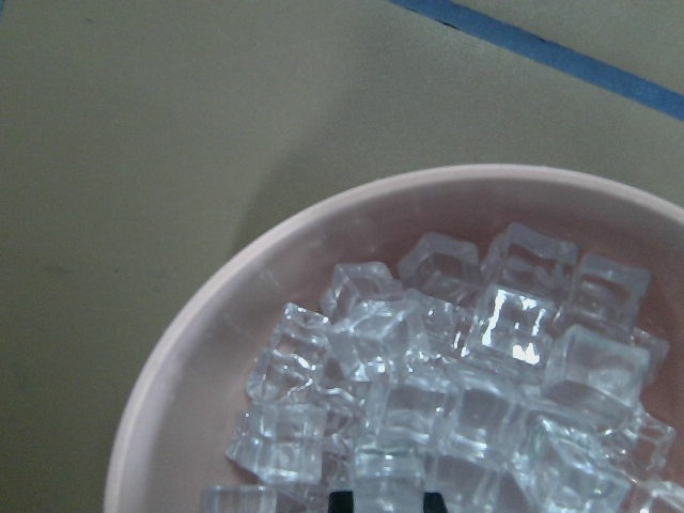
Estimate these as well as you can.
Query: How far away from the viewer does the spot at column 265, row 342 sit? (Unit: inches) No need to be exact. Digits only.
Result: 7
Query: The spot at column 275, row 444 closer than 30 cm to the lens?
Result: yes
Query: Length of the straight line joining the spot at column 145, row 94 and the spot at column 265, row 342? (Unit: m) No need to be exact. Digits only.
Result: 0.13
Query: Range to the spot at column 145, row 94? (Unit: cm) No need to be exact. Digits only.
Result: 22
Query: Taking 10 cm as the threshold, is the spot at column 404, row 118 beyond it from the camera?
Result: yes
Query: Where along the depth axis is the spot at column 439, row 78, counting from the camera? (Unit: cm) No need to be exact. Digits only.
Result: 22
